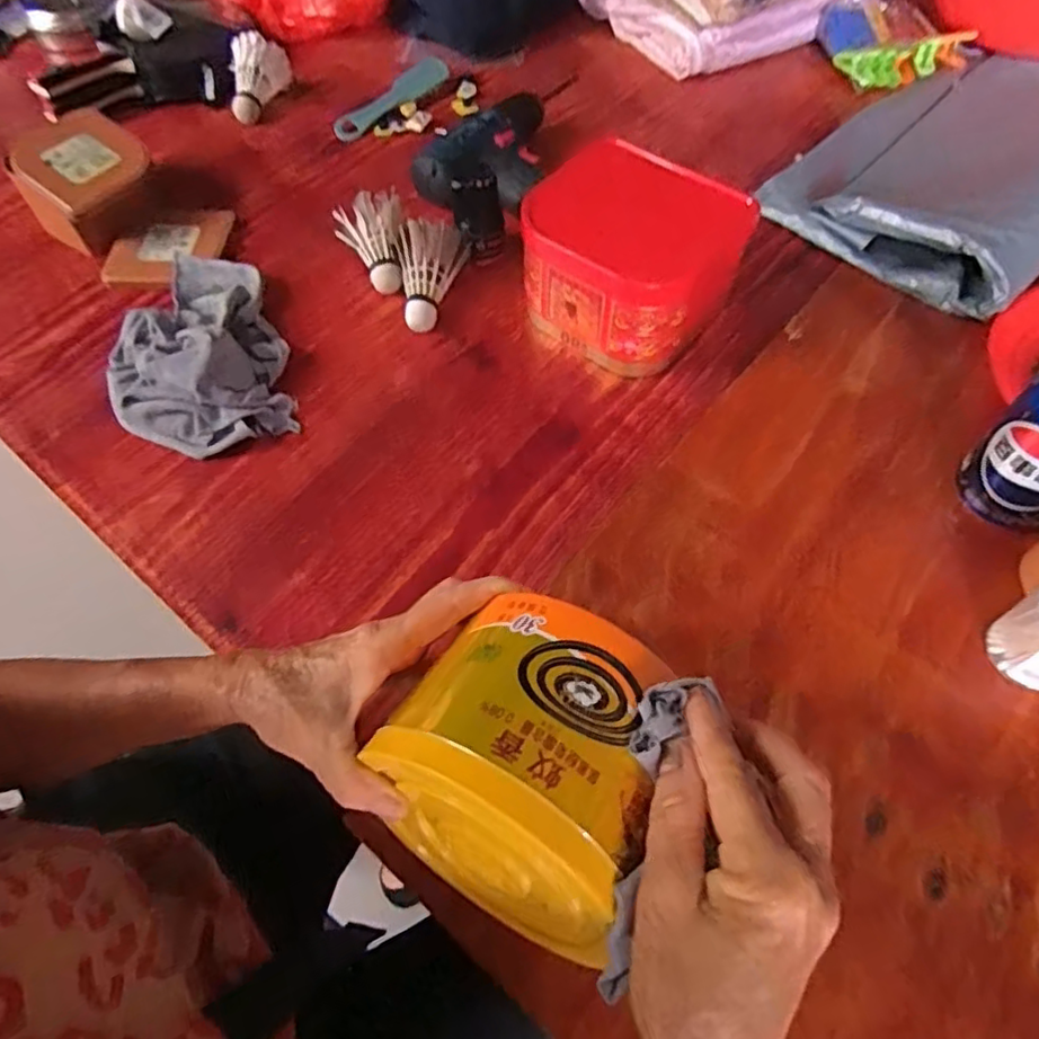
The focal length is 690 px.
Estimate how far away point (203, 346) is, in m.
0.531
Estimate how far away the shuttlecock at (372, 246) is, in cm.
59.9
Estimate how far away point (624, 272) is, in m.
0.492
